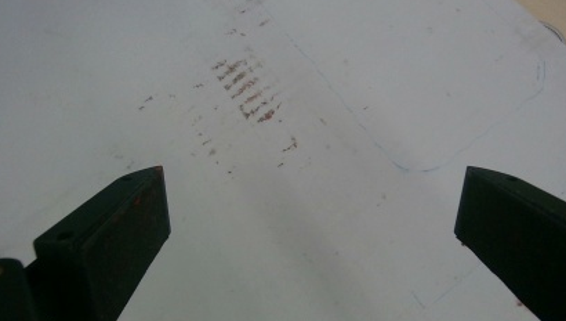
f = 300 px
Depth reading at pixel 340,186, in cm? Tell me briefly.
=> 24.0 centimetres.
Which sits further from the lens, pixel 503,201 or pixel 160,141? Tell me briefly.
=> It would be pixel 160,141.
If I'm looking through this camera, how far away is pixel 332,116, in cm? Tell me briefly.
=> That's 25.6 centimetres.
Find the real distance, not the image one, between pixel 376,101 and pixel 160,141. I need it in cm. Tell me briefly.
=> I get 18.7 centimetres.
